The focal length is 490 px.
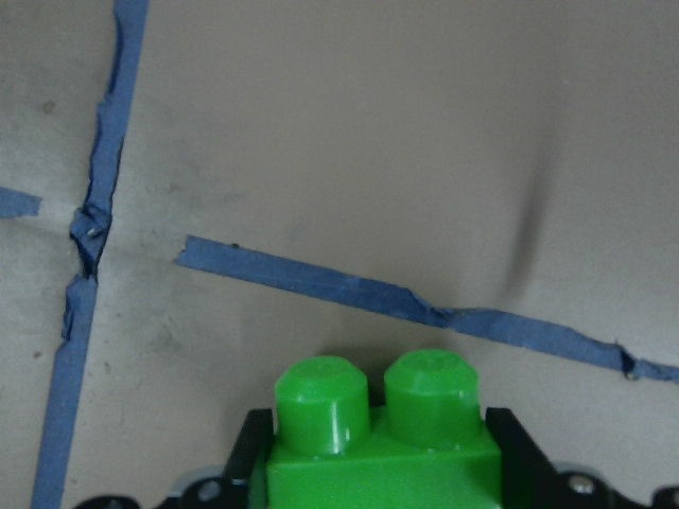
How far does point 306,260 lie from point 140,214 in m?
0.05

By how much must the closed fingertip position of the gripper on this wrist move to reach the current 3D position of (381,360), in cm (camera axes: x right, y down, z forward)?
(0.1, -2.3, 0.1)

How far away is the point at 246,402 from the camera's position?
0.16m

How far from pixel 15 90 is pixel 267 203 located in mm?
83

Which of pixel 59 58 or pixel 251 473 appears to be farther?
pixel 59 58

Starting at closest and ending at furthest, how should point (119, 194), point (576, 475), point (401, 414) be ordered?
point (576, 475) → point (401, 414) → point (119, 194)

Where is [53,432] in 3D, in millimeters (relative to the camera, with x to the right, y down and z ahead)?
(-97, 60, 165)

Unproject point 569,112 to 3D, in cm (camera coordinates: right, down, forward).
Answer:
(6.9, -4.3, 14.9)

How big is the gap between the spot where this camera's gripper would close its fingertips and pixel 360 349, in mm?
27

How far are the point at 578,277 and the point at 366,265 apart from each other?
0.221ft

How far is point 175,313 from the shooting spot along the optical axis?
159 millimetres

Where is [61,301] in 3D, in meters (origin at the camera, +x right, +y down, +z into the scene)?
(-0.090, 0.015, 0.159)

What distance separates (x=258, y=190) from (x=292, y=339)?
0.161 ft

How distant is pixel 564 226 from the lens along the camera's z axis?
154 mm

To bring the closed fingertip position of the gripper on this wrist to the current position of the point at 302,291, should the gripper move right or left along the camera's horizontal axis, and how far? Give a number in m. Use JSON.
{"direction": "left", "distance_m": 0.024}

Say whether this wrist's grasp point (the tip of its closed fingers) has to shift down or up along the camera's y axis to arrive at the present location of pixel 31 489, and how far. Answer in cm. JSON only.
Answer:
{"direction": "down", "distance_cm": 2.3}

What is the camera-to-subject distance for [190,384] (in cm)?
16.3

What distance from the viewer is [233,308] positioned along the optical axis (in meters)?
0.16

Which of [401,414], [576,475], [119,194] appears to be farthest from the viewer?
[119,194]

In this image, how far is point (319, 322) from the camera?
15.9 cm

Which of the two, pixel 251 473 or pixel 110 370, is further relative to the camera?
pixel 110 370

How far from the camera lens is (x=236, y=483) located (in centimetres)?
11.3

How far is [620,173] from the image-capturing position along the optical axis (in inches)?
5.98

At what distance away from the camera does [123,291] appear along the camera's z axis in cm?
15.8

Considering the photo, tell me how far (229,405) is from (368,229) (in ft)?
0.24

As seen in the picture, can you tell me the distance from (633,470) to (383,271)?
110 millimetres

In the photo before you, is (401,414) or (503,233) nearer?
(401,414)
